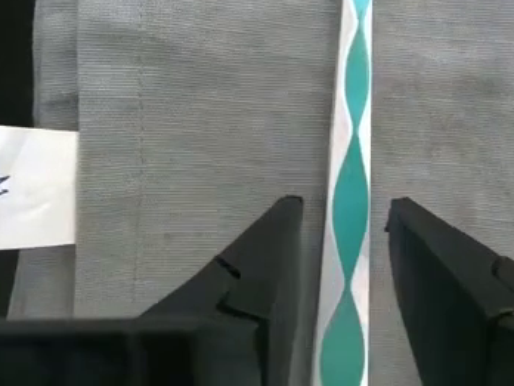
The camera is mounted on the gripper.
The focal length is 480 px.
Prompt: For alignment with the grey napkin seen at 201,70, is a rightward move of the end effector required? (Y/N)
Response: N

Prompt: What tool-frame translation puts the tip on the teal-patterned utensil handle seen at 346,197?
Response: left 0.2cm, then up 0.3cm, then forward 0.6cm

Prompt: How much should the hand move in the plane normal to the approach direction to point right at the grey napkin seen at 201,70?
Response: left 3.5cm, then up 3.2cm

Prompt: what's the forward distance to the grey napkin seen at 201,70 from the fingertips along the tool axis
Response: 1.4cm

